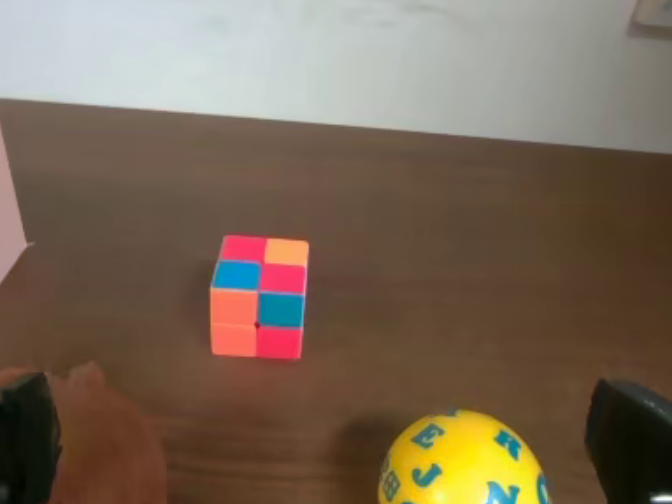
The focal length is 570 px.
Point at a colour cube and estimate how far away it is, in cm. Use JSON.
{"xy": [258, 287], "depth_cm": 30.6}
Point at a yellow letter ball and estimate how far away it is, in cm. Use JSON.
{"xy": [462, 468], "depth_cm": 20.6}
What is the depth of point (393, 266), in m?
0.415
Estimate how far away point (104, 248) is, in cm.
39.9
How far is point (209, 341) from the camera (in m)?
0.334
